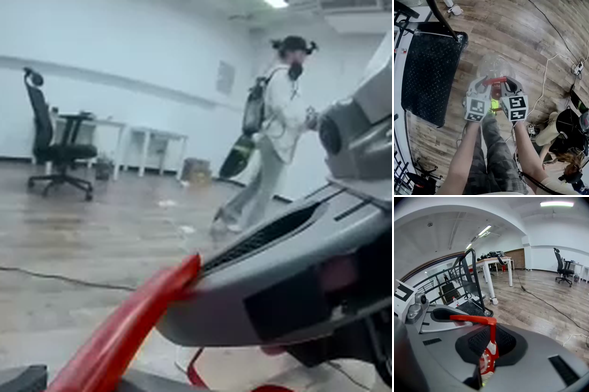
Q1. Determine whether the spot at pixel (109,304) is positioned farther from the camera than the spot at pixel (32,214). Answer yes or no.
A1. No.

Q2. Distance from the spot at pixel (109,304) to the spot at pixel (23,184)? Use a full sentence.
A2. In the real scene, the spot at pixel (23,184) and the spot at pixel (109,304) are separated by 198 cm, point to point.

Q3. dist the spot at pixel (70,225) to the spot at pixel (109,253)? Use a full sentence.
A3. The vector from the spot at pixel (70,225) to the spot at pixel (109,253) has a length of 43 cm.

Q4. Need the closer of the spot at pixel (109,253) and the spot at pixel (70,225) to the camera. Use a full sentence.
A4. The spot at pixel (109,253) and the spot at pixel (70,225) differ in depth, and the closer of them is the spot at pixel (109,253).

